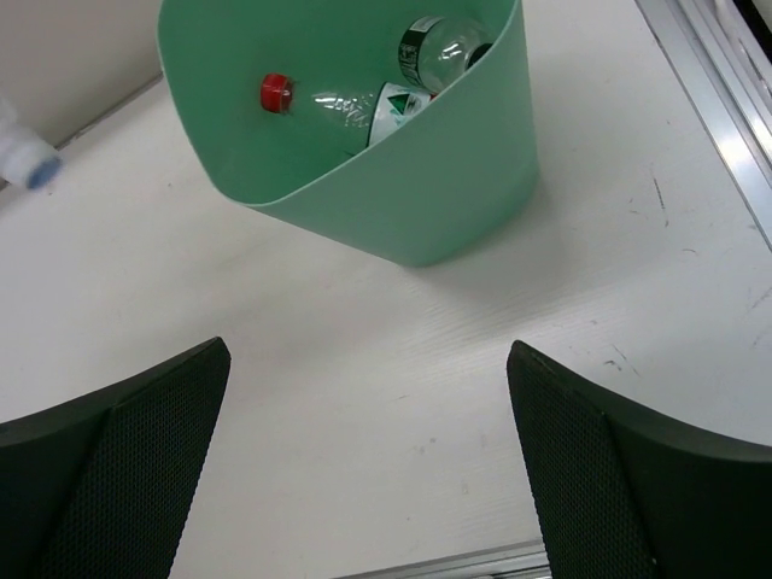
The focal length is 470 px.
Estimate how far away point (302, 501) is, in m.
0.517
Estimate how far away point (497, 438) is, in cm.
44.6
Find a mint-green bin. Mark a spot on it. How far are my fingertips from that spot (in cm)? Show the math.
Where the fingertips would meet: pixel (366, 349), depth ≈ 14.9 cm
Mint-green bin: pixel (454, 174), depth ≈ 30.8 cm
Ahead = object depth - fingertip depth = 30.8 - 14.9 = 15.9 cm
Right of the fingertips ≈ 5.1 cm
Down from the fingertips ≈ -9.6 cm
Distance = √(ahead² + right² + down²) = √(15.9² + 5.1² + (-9.6)²) = 19.3 cm
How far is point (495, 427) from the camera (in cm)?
44.8
